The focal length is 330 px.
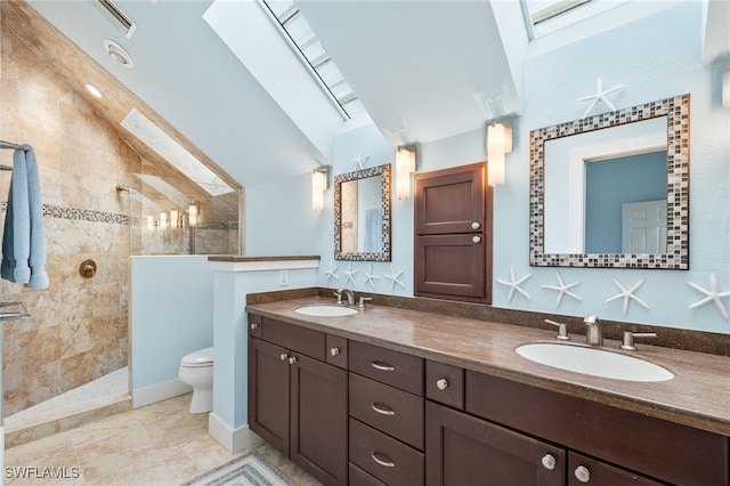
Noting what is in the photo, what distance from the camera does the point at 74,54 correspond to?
247cm

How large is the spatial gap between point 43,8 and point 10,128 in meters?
0.88

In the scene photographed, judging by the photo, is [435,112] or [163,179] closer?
[435,112]

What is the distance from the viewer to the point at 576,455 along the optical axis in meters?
0.89

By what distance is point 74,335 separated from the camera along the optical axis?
9.30 feet

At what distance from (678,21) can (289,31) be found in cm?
198

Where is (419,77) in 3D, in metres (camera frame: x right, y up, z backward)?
(0.28, 0.85, -1.67)

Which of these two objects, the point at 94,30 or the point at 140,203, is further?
the point at 140,203

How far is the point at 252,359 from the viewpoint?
204 cm

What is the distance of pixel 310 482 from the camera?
5.75ft

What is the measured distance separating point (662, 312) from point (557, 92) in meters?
1.03

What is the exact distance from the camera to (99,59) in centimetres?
242

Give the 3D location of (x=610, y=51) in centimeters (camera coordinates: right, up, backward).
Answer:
(104, 81, -138)

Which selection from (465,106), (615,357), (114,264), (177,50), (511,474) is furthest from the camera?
(114,264)

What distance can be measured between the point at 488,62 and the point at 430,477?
5.73 feet

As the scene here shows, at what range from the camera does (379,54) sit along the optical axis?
5.43 ft

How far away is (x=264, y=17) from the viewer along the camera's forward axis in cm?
204

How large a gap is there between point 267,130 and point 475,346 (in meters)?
2.10

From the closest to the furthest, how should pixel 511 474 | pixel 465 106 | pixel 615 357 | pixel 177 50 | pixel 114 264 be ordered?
1. pixel 511 474
2. pixel 615 357
3. pixel 465 106
4. pixel 177 50
5. pixel 114 264

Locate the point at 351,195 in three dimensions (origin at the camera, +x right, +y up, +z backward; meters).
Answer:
(-0.10, 0.36, -2.44)

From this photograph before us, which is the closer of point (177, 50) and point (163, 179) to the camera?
point (177, 50)

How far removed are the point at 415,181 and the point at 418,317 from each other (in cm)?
83

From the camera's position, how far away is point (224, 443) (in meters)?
2.07
